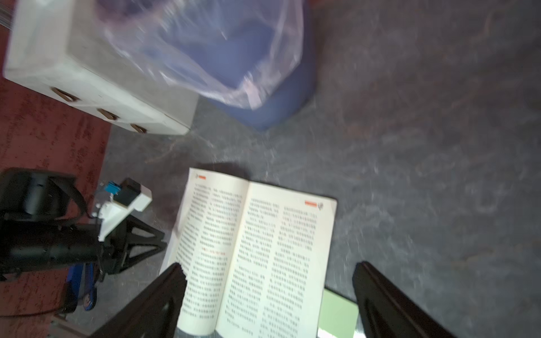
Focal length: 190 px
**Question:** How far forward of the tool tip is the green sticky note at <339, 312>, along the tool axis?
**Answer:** Only counting the approach direction, the green sticky note at <339, 312> is forward of the fingertip plane by 0.104 meters.

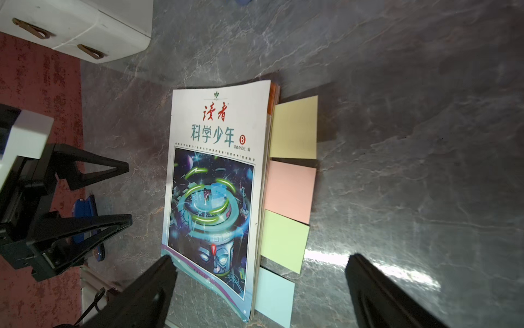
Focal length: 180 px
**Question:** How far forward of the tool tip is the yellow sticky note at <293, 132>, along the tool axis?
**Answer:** Only counting the approach direction, the yellow sticky note at <293, 132> is forward of the fingertip plane by 0.127 meters.

